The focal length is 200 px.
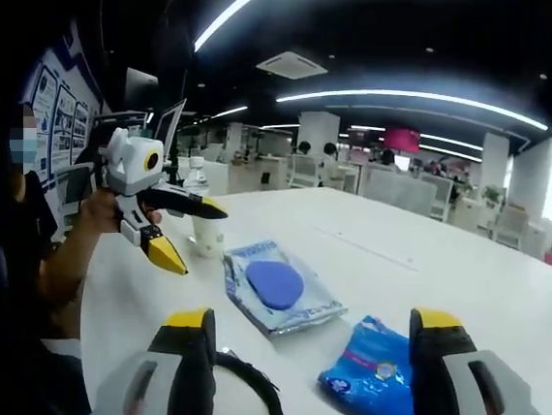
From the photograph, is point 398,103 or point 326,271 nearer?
point 326,271

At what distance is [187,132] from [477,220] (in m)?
6.608

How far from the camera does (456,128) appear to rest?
324.0cm

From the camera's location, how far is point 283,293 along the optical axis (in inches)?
10.31

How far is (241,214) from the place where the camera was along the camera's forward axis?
61.1 cm

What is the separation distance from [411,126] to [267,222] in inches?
192.33

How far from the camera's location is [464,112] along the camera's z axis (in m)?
2.556

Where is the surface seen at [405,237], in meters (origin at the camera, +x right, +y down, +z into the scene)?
(0.377, 0.084, 0.515)

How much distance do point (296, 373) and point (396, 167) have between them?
2.781 metres

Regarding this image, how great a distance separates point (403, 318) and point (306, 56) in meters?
3.286

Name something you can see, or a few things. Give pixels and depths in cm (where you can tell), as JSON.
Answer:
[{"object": "small blue tissue pack", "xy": [382, 372], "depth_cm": 11.5}, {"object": "black cable coil", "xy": [256, 397]}]

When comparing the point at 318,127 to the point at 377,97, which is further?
the point at 318,127

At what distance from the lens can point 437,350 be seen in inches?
1.91

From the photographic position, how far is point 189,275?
1.006 feet

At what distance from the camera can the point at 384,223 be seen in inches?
24.59

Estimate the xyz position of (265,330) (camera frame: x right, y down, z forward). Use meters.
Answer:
(-0.016, 0.137, 0.204)

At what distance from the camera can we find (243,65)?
10.371 ft

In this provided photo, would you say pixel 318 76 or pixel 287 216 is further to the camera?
pixel 318 76
